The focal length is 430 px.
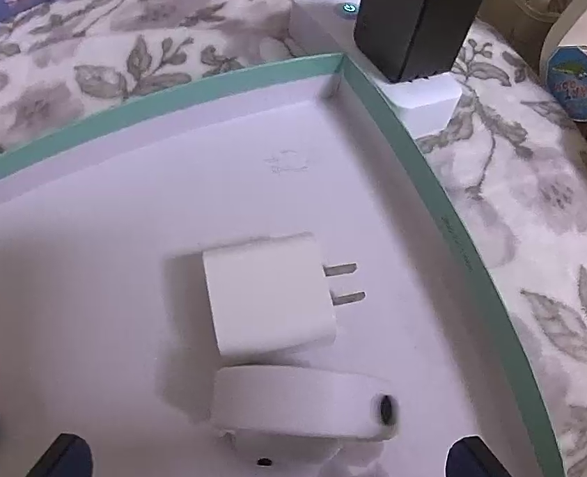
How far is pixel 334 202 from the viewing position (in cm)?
19.9

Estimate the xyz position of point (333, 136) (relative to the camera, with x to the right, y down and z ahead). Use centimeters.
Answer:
(2.1, -5.3, 21.9)

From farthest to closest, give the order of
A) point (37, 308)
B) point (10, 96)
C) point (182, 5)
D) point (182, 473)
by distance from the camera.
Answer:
1. point (182, 5)
2. point (10, 96)
3. point (37, 308)
4. point (182, 473)

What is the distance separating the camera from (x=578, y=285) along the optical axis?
190 mm

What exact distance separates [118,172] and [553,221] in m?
0.233

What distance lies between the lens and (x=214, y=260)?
15.2 centimetres

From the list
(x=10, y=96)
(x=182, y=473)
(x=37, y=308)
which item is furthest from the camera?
(x=10, y=96)

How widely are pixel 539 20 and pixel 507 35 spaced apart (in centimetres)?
5.9

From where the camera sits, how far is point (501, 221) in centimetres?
20.4

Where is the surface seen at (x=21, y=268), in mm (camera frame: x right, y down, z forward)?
(-131, 10, 177)

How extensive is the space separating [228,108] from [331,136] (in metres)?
0.055

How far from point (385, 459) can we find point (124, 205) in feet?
0.534

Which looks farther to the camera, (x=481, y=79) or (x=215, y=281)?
(x=481, y=79)

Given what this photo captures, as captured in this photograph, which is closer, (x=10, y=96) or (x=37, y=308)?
(x=37, y=308)

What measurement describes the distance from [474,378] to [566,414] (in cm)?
5.6

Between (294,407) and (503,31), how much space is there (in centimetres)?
34.2

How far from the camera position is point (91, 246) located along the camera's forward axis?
184 mm

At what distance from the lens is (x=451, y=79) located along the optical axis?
215 millimetres

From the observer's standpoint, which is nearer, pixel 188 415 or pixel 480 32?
pixel 188 415

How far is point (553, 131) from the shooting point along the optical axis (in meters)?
0.242

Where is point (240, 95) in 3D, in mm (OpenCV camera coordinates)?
(-26, -74, 211)

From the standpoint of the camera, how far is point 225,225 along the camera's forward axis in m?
0.191

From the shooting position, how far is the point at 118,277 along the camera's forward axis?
177 mm
